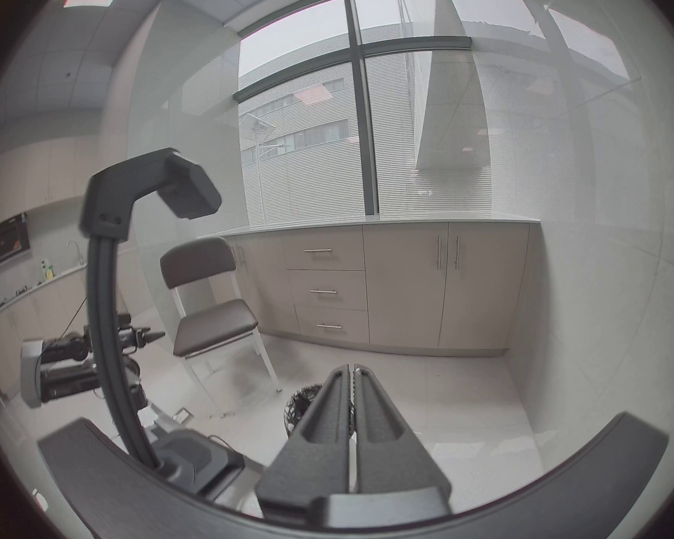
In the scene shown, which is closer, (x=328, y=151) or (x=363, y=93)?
(x=363, y=93)

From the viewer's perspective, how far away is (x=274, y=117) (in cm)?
134.5

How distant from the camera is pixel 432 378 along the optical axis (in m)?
0.889

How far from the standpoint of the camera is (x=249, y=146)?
151.8 cm

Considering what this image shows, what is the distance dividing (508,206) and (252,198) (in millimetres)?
1955

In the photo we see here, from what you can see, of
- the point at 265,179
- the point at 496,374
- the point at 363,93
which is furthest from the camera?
the point at 265,179

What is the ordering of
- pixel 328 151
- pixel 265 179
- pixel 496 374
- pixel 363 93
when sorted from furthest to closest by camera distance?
pixel 265 179 → pixel 328 151 → pixel 363 93 → pixel 496 374

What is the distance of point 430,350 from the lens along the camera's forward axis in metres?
1.005

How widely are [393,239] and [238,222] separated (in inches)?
57.10

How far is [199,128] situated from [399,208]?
5.526 ft

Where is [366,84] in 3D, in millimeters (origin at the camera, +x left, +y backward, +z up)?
(-185, -1003, 1253)

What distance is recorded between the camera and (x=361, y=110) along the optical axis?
104.4cm

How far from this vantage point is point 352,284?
0.986 m

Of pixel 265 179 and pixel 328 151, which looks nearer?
pixel 328 151

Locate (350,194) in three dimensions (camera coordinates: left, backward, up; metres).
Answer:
(-0.094, -1.346, 0.532)

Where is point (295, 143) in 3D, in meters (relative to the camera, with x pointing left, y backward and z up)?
(0.335, -1.360, 0.978)

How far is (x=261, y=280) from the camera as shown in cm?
120.3

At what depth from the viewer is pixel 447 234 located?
0.749 meters

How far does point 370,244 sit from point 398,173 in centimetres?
63.9

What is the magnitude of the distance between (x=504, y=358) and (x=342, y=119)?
1.861m

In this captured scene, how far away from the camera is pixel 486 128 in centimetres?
85.7

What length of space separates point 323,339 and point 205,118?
196.0cm

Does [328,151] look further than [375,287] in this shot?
Yes
